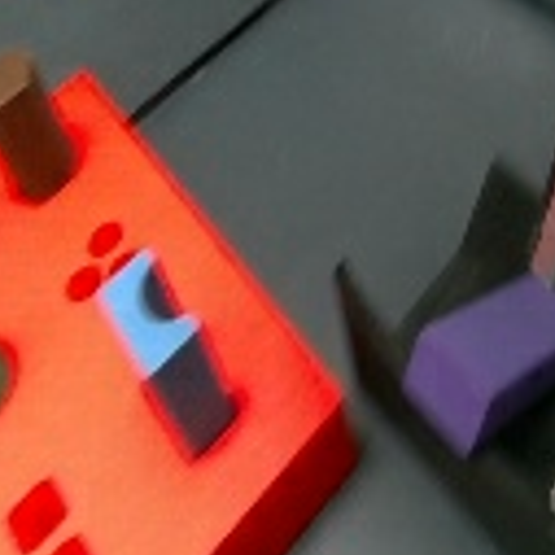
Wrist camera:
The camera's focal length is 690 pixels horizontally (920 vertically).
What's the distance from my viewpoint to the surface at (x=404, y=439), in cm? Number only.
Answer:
31.1
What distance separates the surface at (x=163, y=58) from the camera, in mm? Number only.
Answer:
449
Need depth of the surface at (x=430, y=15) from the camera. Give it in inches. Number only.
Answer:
17.4
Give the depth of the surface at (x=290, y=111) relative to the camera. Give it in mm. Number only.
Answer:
428
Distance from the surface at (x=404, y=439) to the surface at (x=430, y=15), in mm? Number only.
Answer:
231
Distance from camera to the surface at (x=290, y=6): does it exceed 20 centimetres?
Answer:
yep
